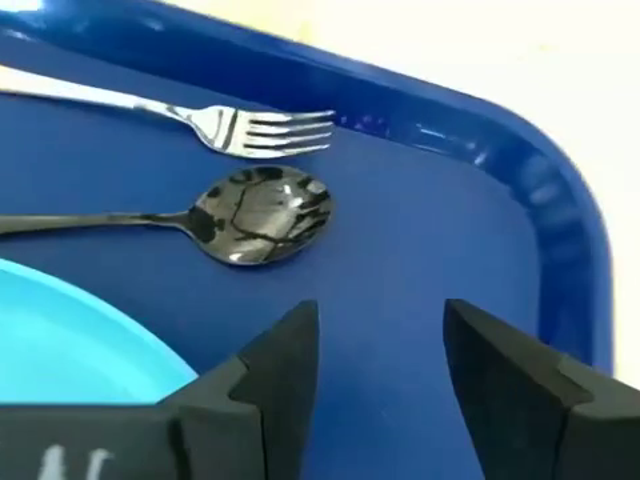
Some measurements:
Question: Given the spot at pixel column 40, row 30 and the spot at pixel column 75, row 363, return the one farther from the camera.
Answer: The spot at pixel column 40, row 30

Question: Give me the range from the camera to the spot at pixel column 230, row 254. Measure in cm.
Answer: 16.8 cm

Question: Tell me if the spot at pixel column 395, row 422 is nearer to the camera than 40 cm.
Answer: Yep

Question: Tell me how far it is between the spot at pixel column 227, row 98 and the spot at pixel column 107, row 30. Measure in cm.
Answer: 5.4 cm

